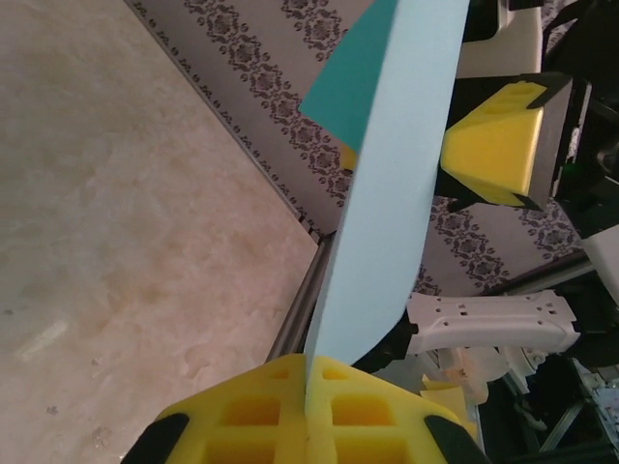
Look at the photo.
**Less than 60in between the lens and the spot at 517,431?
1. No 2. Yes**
1.

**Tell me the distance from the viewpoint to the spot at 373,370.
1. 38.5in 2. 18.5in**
2.

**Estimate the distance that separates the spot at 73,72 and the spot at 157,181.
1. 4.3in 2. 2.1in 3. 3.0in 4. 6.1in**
4.

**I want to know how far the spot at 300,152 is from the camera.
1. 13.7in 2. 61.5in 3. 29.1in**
3.

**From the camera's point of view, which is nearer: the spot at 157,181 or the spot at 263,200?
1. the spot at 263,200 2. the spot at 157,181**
2.

